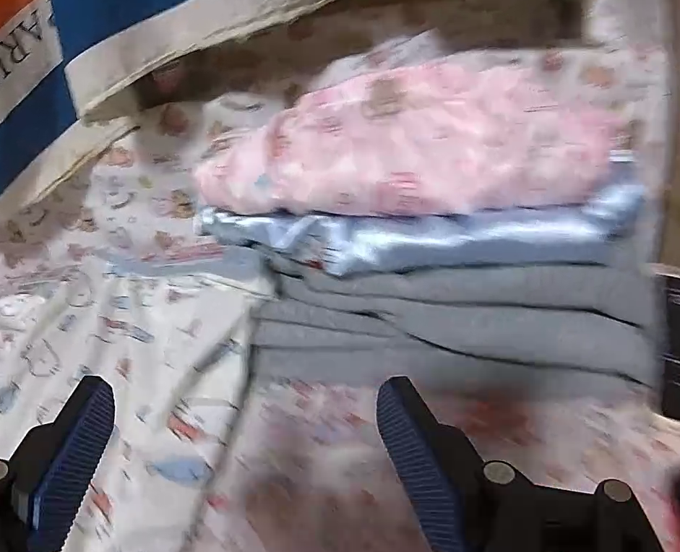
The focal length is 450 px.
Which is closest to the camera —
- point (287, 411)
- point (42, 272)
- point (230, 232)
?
point (287, 411)

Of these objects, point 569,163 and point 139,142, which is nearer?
point 569,163

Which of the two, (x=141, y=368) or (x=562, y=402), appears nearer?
(x=562, y=402)

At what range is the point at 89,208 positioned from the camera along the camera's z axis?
46.1cm

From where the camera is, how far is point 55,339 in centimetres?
34.3

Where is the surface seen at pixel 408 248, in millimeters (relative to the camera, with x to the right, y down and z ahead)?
(36, -14, 227)

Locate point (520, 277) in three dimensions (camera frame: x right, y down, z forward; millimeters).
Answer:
(94, 1, 215)

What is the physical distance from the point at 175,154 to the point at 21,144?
0.557ft

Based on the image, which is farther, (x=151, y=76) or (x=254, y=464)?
(x=151, y=76)

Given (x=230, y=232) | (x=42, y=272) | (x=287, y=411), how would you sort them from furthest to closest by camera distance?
(x=42, y=272) > (x=230, y=232) > (x=287, y=411)

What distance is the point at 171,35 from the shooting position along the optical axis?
310 millimetres

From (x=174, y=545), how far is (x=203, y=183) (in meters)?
0.21

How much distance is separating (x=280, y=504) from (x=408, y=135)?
0.20m

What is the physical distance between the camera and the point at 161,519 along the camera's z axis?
0.20 metres

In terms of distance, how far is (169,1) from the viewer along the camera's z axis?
292 mm

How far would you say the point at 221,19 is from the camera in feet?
0.97

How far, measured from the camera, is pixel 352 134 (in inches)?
9.33

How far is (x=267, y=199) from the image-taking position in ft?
0.81

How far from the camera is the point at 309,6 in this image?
317 millimetres

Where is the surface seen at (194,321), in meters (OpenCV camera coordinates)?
(-0.097, 0.031, 0.285)

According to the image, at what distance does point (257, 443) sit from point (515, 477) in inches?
7.39

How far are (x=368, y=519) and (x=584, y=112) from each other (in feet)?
0.74

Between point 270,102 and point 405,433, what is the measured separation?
370mm
